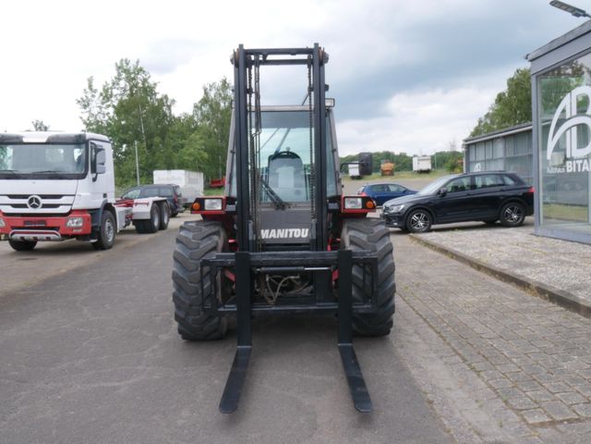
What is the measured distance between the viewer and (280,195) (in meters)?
5.39

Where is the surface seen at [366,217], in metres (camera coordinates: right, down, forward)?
(0.75, -0.04, 5.51)

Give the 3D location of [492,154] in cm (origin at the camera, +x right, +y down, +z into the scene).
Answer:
(1014, -349, 2673)

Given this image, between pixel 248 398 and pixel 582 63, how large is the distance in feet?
32.8

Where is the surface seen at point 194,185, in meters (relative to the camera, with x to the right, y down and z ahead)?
(-8.60, -3.10, 44.22)

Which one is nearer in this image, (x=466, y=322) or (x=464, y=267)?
(x=466, y=322)

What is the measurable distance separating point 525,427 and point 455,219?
1229 centimetres

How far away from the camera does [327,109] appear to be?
582 centimetres

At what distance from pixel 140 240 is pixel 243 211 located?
11.6 metres

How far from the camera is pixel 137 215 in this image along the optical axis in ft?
57.7

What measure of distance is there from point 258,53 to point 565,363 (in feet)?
12.4

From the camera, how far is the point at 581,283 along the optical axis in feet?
22.3

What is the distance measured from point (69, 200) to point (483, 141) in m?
22.4

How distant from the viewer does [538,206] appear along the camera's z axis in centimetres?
1205

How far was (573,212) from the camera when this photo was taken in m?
10.8

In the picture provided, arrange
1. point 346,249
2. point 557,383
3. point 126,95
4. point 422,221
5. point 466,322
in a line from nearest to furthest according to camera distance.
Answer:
1. point 557,383
2. point 346,249
3. point 466,322
4. point 422,221
5. point 126,95

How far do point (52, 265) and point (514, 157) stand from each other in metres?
20.8

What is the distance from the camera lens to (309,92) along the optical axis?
4.89 m

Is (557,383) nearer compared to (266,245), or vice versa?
(557,383)

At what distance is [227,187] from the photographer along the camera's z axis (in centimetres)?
577

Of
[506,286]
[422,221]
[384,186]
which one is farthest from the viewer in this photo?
[384,186]

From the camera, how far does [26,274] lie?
9.98m

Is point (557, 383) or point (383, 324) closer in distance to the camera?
point (557, 383)
